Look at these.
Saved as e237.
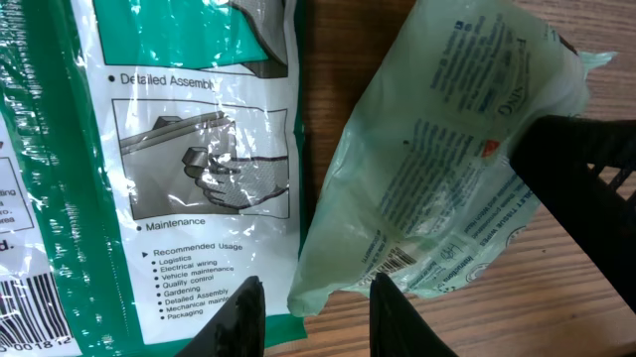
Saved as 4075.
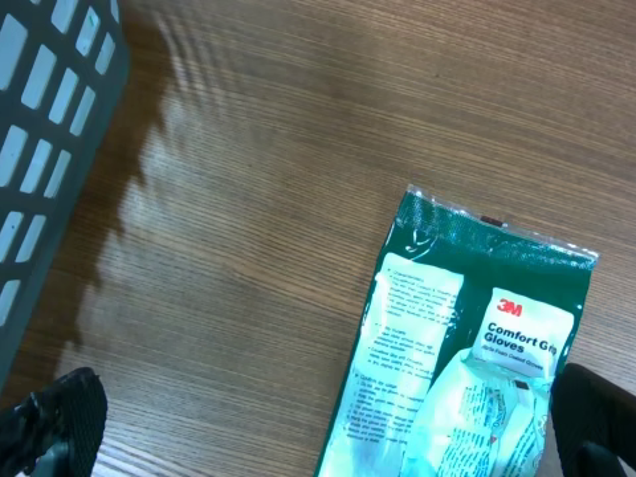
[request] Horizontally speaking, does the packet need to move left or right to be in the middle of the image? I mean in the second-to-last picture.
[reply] left
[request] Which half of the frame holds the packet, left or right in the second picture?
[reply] right
